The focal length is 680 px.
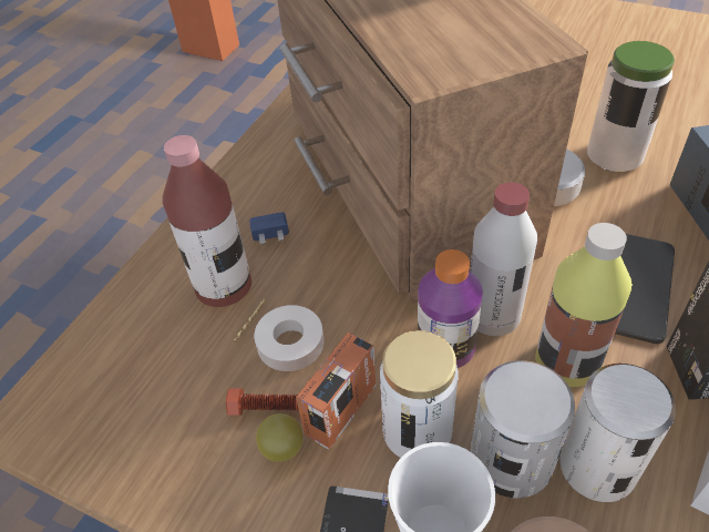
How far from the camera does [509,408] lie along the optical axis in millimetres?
528

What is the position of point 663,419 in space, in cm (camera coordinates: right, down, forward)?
(22.7, 11.3, 50.1)

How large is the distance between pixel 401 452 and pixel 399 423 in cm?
5.1

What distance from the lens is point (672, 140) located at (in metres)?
0.899

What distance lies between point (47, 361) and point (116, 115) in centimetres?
156.5

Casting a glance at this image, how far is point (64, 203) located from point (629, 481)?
168.6 cm

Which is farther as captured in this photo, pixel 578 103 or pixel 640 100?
pixel 578 103

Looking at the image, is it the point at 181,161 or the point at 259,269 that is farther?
the point at 259,269

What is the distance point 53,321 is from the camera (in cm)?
158.1

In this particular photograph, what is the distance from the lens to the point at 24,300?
1629mm

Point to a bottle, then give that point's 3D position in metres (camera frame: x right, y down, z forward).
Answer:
[204,226], at (-0.146, -0.038, 0.662)

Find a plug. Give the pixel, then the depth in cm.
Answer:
(269, 227), 80.5 cm

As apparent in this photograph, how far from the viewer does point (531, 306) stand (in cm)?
73.0

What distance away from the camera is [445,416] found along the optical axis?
568 millimetres

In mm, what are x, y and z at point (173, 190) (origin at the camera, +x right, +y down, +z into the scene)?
(-172, -72, 644)

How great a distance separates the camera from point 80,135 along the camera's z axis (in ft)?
6.748

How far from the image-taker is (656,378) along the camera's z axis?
0.524 meters

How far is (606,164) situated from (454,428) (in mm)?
418

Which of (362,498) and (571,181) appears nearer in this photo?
(362,498)

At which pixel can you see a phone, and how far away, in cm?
[647, 288], 72.7 cm
